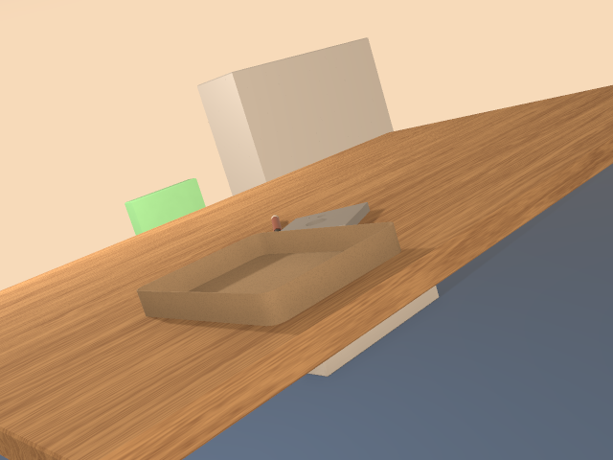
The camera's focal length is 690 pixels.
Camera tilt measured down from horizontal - 11°
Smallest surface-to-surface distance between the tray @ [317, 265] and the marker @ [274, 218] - 0.068 meters
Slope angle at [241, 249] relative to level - 90°
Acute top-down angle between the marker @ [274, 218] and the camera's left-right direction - 85°
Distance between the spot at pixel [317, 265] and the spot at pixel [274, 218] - 0.402 meters
